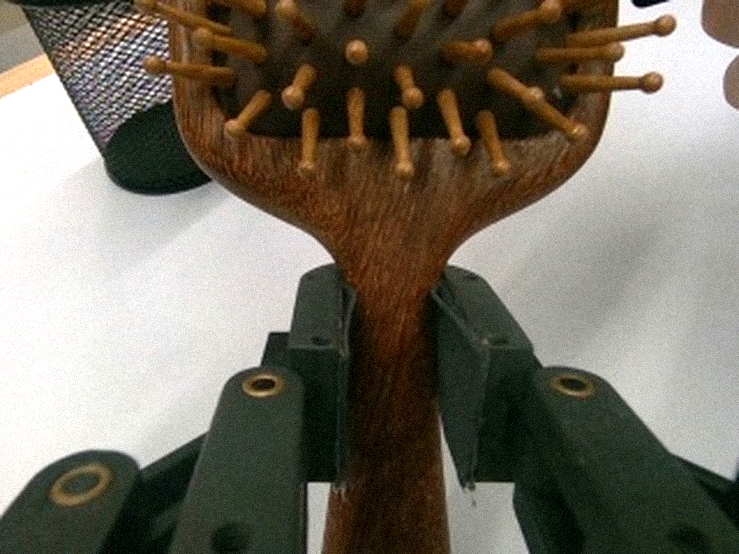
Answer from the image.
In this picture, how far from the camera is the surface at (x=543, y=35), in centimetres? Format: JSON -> {"value_cm": 8.3}
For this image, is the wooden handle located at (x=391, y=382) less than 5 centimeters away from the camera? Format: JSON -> {"value": false}
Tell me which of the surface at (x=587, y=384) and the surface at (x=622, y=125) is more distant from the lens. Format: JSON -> {"value": "surface at (x=622, y=125)"}
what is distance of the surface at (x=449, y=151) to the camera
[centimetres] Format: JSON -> {"value_cm": 8.3}
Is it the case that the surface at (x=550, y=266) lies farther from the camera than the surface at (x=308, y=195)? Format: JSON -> {"value": true}
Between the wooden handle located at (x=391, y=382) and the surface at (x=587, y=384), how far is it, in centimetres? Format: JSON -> {"value_cm": 3.1}
